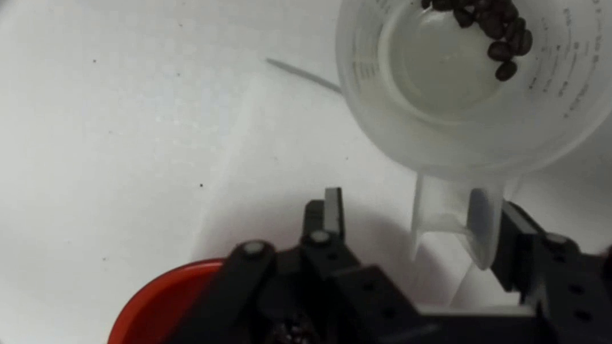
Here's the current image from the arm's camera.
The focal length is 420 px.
### How far does the jug @ (443, 75) lie from the point of view of this shot? Answer in centimetres.
20

### Where along the depth axis is point (75, 98), counting from the camera? Answer in centimetres.
26

### Estimate how far from the lens point (354, 156) is. Answer in centimetres.
23

### How far off is point (547, 227) from whoever took this picture? Answer in centimetres.
21

### Let me know the depth of point (196, 245). Answer in centimetres.
27

### quick q: point (248, 150) under 40 cm from the cam? Reply YES or NO.
YES

### Is point (182, 92) farther from the camera than point (465, 127), or is it the other way around?
point (182, 92)

